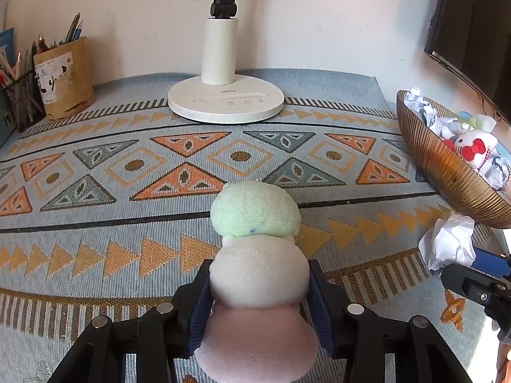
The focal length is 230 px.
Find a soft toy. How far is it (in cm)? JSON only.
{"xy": [251, 207], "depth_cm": 11.7}
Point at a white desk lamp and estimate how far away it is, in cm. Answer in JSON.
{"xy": [220, 95], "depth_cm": 26.1}
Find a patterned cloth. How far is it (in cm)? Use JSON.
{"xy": [89, 215], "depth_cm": 14.2}
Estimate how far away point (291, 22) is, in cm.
29.0
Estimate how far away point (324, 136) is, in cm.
25.5
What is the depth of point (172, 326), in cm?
7.0
